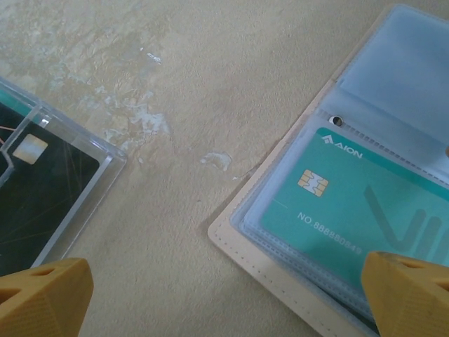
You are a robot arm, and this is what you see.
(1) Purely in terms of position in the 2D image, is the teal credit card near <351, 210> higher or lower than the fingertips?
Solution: Higher.
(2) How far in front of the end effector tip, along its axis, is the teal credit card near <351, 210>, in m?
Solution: About 0.024 meters.
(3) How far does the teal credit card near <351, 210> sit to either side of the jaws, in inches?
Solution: Right: 2.1 inches.
